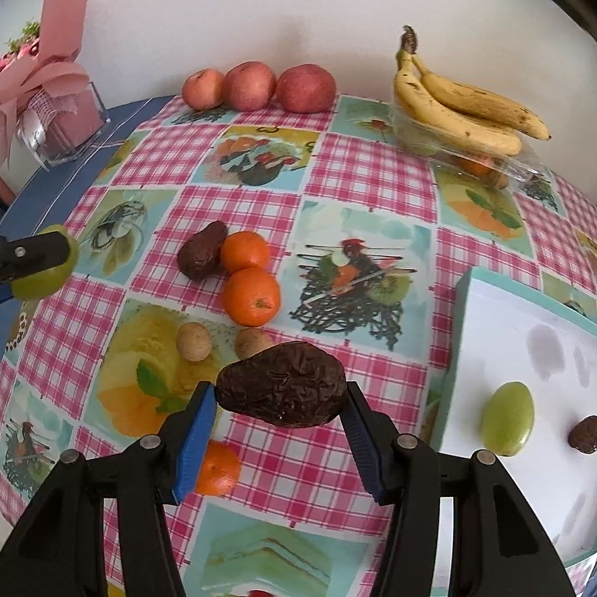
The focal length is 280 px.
[request] Suppose a gust pushed the green fruit near (499, 415) leftward in the camera's view. Would that bring it nearer to the dark wrinkled avocado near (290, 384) side to side?
[reply] Yes.
[request] If objects are stored in an array ordered by image column, with index 0 at the left, which gets the last index: the green fruit near (499, 415) or the dark wrinkled avocado?
[reply] The green fruit.
[request] Left or right: which direction should I push the white tray near (512, 332) to widen its gap from the photo's centre line?
[reply] Right.
